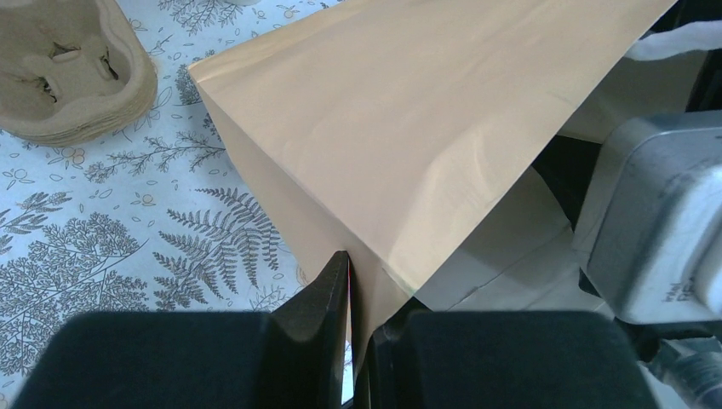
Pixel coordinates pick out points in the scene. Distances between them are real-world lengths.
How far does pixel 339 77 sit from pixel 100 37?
220mm

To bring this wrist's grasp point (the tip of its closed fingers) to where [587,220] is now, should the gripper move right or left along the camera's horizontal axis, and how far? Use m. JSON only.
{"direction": "right", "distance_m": 0.060}

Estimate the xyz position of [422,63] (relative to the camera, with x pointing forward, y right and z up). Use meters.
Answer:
(0.185, 0.030, 0.073)

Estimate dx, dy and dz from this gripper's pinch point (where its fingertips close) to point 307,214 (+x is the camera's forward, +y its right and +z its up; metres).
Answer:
(0.006, -0.021, 0.016)

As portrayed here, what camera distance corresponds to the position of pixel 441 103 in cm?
16.4

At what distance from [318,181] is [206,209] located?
209mm

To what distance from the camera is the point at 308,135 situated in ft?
0.54

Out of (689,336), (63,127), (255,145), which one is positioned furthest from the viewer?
(63,127)

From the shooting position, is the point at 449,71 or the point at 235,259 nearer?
the point at 449,71

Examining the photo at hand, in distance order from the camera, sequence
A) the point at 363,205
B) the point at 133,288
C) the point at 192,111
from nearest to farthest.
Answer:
the point at 363,205, the point at 133,288, the point at 192,111

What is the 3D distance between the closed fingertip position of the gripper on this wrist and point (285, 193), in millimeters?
44

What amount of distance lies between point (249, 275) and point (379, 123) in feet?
0.70

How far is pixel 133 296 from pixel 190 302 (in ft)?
0.15

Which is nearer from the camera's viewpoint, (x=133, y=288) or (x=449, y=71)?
(x=449, y=71)

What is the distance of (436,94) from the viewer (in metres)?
0.17

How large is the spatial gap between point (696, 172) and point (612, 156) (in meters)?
0.02

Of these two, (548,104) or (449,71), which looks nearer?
(548,104)

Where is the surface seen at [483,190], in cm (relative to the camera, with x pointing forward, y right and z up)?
(13.5, 4.4, 0.7)

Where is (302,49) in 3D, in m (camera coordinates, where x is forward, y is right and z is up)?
(0.208, -0.034, 0.090)

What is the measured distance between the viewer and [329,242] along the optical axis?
149mm

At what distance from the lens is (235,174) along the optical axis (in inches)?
12.99

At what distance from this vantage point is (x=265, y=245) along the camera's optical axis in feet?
1.08

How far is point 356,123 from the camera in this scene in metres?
0.17

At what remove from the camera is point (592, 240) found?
91 millimetres

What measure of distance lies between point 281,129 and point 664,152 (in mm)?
141

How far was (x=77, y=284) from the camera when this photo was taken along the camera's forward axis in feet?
0.95

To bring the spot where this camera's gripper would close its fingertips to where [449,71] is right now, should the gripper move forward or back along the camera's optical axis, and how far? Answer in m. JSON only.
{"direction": "forward", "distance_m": 0.028}
